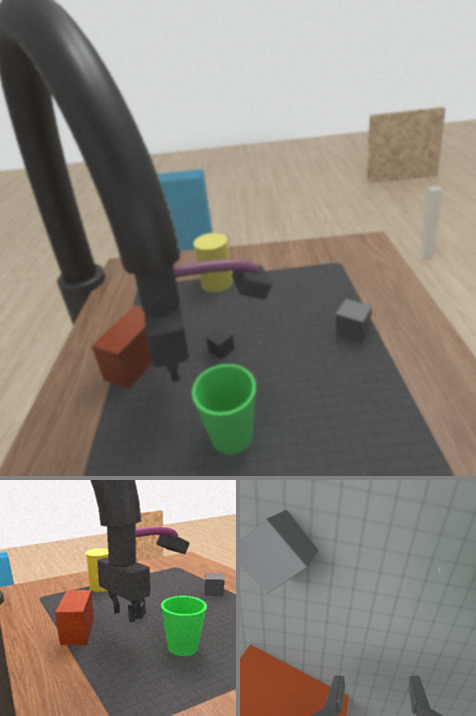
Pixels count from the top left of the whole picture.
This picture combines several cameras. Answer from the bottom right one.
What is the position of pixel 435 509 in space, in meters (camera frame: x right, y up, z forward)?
(0.043, 0.049, 0.125)

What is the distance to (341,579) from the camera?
0.491 feet

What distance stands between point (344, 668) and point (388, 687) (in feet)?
0.143

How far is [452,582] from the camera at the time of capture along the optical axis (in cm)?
14.6

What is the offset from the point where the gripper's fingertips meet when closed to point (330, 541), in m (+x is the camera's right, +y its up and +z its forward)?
(-0.027, 0.082, 0.004)

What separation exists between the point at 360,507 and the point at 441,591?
0.242 ft

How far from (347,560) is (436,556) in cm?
5.4

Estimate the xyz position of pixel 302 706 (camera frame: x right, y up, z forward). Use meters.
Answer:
(-0.040, -0.079, 0.170)

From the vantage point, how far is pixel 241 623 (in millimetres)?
172

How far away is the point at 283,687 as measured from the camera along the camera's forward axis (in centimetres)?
17.2

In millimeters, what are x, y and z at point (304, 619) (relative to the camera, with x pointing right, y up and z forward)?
(-38, -15, 167)

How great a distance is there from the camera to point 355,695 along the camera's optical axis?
0.668ft

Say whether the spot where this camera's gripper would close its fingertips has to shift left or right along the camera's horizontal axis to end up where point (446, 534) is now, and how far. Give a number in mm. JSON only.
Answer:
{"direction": "right", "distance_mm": 41}

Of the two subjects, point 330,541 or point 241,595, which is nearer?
point 330,541

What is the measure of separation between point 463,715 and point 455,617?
11.2 centimetres

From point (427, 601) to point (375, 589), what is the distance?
0.120ft

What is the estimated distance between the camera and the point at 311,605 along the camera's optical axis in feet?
0.529

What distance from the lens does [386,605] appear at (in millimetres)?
157

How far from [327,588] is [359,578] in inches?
0.89

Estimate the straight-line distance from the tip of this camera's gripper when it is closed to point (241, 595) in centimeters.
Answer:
10.5

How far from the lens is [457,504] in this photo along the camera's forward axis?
12.3 centimetres

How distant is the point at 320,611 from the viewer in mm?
163
